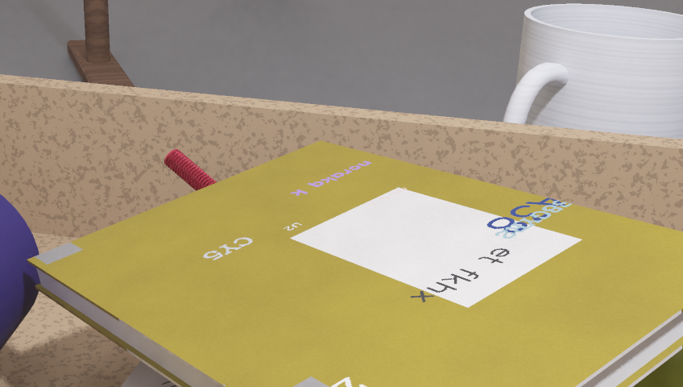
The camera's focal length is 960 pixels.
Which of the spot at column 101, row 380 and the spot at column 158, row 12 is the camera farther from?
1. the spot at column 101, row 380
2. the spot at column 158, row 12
2.
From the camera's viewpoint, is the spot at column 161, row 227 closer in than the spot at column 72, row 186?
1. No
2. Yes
2.
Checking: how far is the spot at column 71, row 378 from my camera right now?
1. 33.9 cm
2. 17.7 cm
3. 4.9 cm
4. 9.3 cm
1.
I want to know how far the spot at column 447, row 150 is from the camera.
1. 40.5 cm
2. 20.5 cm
1.
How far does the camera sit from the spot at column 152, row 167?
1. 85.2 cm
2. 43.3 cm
2.
